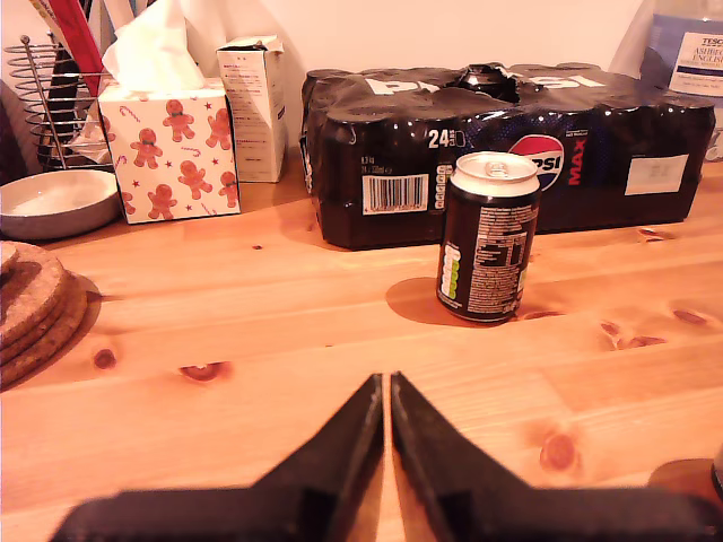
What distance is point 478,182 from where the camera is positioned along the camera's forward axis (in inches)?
13.25

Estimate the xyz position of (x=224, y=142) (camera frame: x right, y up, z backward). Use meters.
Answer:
(-0.145, 0.135, -0.512)

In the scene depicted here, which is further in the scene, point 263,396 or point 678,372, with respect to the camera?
point 678,372

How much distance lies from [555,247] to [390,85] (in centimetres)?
24.5

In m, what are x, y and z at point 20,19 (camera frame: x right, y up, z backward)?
(-0.355, 0.263, -0.517)

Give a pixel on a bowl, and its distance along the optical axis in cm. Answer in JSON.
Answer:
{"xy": [52, 201], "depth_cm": 53.7}

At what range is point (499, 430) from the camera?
0.301 m

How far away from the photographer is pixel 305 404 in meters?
0.317

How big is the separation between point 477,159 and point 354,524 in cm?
30.9

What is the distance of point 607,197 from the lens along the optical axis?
0.509 meters

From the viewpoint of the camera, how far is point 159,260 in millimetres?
468

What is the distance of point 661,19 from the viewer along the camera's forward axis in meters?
0.673

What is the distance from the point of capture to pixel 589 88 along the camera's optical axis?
21.28 inches

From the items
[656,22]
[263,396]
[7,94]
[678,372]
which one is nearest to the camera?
[263,396]

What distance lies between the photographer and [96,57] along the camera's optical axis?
52.3 cm

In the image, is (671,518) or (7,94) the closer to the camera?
(671,518)

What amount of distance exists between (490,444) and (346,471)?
0.231 meters

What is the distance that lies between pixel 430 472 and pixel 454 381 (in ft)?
0.850

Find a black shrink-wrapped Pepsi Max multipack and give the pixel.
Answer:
[508, 148]
